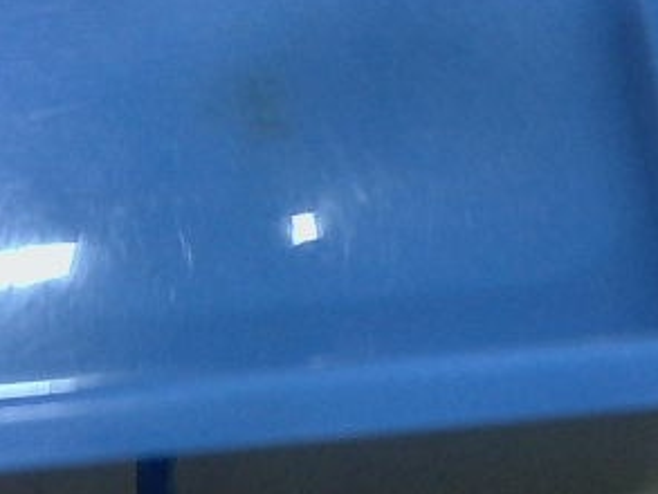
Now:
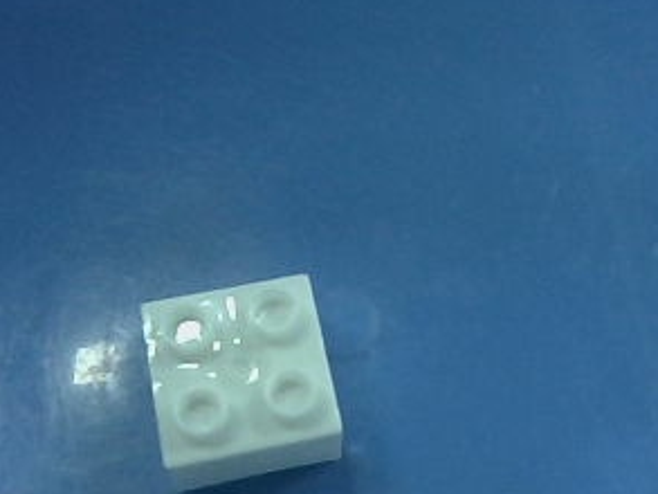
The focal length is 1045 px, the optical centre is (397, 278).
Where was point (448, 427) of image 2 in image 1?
out of view
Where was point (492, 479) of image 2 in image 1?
out of view
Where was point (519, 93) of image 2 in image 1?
out of view
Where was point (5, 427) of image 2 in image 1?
out of view
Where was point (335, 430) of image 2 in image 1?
out of view
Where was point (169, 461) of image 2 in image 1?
out of view
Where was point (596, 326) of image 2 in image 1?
out of view
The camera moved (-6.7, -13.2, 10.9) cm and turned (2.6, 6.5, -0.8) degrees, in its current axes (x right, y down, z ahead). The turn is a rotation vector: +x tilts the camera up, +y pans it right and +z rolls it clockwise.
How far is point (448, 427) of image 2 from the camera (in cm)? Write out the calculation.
In image 1: out of view, so can't triangulate
Depth by eye ≈ 20.9 cm
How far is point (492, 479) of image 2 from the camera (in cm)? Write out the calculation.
In image 1: out of view, so can't triangulate
Depth by eye ≈ 20.6 cm
